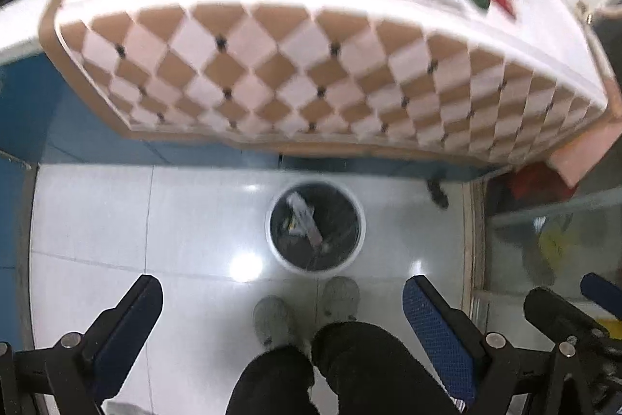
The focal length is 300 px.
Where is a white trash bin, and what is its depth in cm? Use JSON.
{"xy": [312, 268], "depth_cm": 70.4}
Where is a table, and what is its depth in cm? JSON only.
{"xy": [278, 75], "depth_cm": 31.5}
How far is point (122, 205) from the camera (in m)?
0.91
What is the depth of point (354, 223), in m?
0.70
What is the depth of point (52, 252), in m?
0.86
